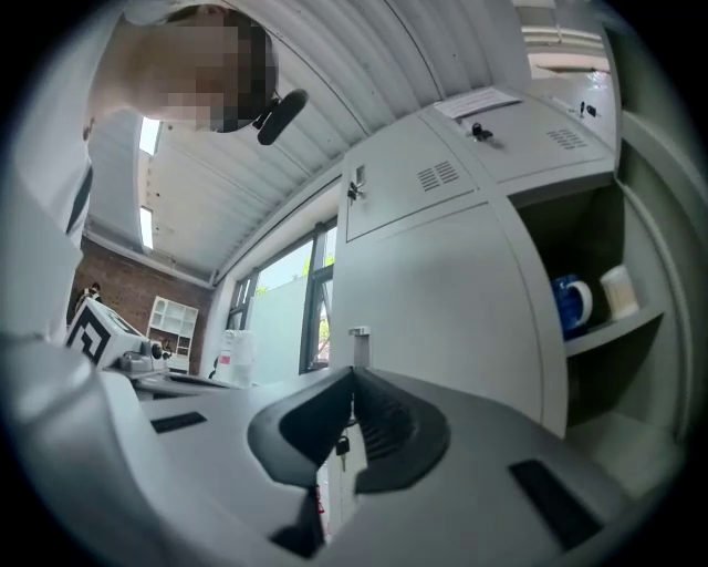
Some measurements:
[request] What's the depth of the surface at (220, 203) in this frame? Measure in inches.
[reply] approximately 67.0 in
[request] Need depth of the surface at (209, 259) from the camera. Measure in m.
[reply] approximately 2.809 m
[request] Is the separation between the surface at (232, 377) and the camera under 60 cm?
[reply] no
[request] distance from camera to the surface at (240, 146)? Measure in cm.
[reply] approximately 115.3 cm
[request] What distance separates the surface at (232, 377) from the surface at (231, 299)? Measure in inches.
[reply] approximately 106.6 in
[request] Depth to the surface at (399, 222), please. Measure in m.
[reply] approximately 0.277 m
